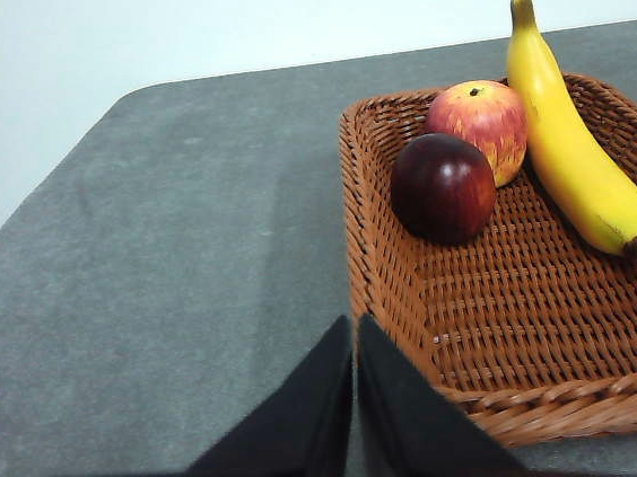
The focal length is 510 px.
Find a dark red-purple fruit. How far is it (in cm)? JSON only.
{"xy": [443, 180], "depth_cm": 29.4}
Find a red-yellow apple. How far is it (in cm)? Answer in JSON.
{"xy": [478, 111], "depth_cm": 33.2}
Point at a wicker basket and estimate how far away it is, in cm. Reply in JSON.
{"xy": [553, 338], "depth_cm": 25.3}
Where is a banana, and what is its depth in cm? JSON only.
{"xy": [596, 195], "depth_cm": 28.7}
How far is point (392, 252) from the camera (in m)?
0.276
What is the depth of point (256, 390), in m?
0.255
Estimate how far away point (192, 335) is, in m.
0.291
